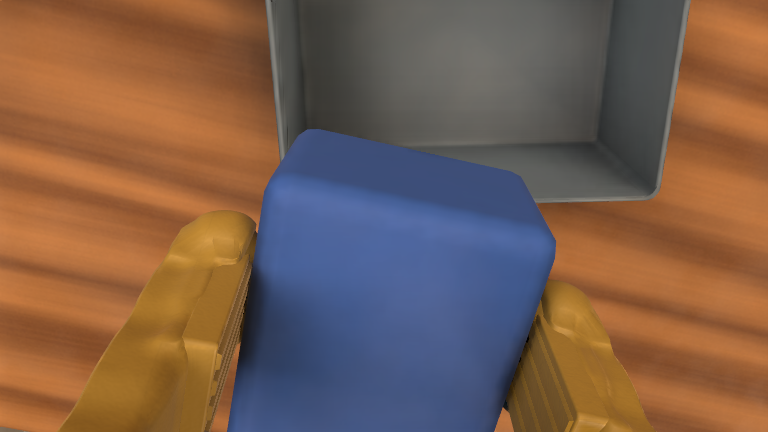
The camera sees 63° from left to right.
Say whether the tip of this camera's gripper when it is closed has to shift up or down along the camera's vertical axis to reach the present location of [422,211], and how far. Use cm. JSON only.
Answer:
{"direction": "up", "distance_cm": 2.1}

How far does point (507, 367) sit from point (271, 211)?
54mm

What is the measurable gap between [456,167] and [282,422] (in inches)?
2.55

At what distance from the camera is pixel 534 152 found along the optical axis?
12.85 inches

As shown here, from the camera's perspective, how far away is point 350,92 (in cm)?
32.8

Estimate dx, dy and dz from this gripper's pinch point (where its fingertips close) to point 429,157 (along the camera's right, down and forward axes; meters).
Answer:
(0.010, -0.033, 0.007)

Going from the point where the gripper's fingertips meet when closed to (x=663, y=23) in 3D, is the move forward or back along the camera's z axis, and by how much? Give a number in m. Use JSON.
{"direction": "forward", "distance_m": 0.122}

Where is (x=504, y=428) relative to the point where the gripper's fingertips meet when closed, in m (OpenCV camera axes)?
(0.080, 0.121, 0.287)

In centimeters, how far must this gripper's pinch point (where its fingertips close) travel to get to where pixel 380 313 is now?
1.6

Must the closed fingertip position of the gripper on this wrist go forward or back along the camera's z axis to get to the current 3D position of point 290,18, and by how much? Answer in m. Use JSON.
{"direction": "forward", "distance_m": 0.151}

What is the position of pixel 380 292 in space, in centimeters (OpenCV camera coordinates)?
(-0.1, 1.4, 11.6)

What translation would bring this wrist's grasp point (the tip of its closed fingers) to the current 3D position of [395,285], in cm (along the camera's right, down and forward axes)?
(0.2, -0.7, -1.9)

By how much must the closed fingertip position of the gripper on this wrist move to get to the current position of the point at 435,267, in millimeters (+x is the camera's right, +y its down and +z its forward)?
(9, -11, -20)

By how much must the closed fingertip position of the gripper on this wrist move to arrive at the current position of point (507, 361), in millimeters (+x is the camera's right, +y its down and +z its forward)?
(24, 8, -13)

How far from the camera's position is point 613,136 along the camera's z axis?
0.315m

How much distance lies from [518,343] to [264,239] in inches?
2.03

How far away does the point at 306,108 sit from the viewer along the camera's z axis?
330 millimetres

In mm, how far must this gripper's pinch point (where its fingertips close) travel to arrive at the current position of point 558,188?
167

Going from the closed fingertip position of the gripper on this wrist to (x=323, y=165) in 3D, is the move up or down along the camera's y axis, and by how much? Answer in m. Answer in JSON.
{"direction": "up", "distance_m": 0.030}

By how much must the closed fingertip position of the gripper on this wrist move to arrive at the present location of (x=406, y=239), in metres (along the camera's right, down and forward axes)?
(0.004, -0.016, -0.022)
